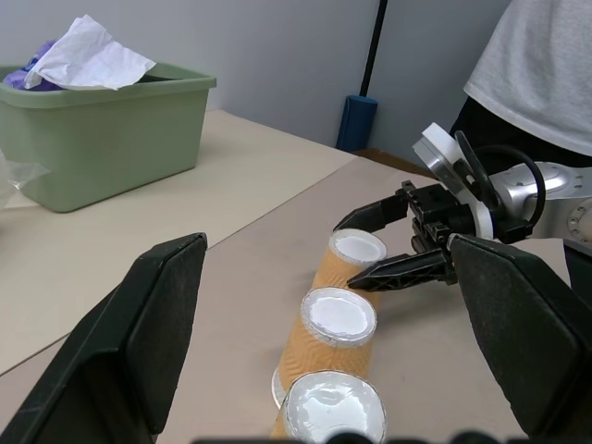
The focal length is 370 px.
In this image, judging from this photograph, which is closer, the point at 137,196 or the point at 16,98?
the point at 16,98

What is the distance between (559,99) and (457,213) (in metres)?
0.69

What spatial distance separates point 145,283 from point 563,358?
0.07 m

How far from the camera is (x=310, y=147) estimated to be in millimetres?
776

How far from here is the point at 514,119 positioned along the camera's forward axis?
81.4cm

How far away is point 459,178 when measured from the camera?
0.29 meters

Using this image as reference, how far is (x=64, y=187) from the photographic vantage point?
0.41m

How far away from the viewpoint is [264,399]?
26.5cm

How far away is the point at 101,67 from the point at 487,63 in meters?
0.82

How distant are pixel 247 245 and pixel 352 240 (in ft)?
0.53

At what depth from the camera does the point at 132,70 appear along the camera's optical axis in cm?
41.9

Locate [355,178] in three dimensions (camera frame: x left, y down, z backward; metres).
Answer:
(-0.107, -0.079, -0.663)

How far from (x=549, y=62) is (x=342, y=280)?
0.79m

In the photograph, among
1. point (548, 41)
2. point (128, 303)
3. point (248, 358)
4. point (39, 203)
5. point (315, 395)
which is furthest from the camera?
point (548, 41)

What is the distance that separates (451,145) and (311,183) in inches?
13.50

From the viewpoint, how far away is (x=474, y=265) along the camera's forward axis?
0.09 metres

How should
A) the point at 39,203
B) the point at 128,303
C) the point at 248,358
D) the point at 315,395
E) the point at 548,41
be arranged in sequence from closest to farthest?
1. the point at 128,303
2. the point at 315,395
3. the point at 248,358
4. the point at 39,203
5. the point at 548,41

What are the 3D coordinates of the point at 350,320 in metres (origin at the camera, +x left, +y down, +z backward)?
(-0.034, 0.063, -0.233)

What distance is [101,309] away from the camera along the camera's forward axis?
65 mm

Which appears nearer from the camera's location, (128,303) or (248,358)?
(128,303)

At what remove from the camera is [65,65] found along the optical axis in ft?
1.25

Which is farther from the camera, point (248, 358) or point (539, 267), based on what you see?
point (248, 358)

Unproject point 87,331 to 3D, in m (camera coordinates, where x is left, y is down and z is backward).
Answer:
(0.035, 0.018, -0.061)
